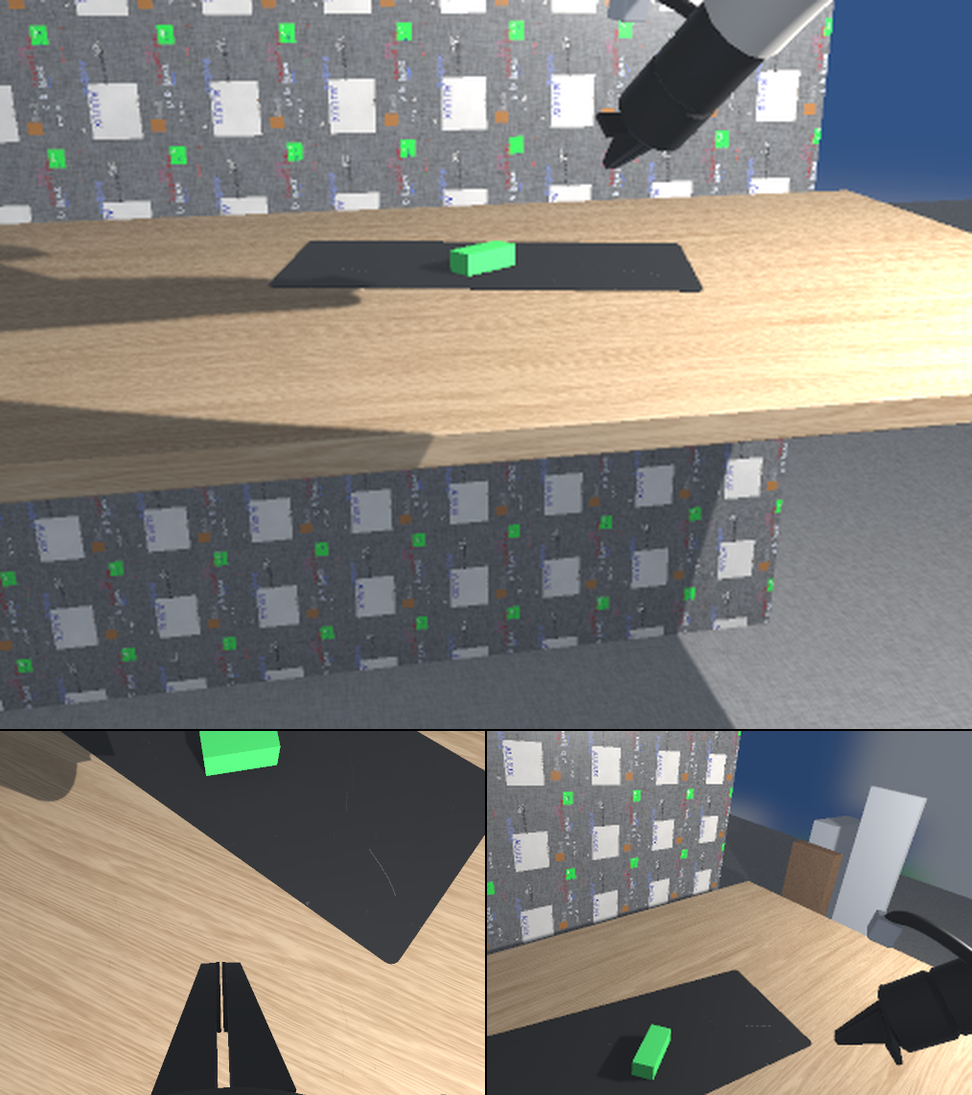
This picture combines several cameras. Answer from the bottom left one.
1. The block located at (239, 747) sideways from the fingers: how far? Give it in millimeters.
For the block located at (239, 747): 24 mm right.
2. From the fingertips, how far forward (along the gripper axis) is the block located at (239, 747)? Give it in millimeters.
It's 240 mm.
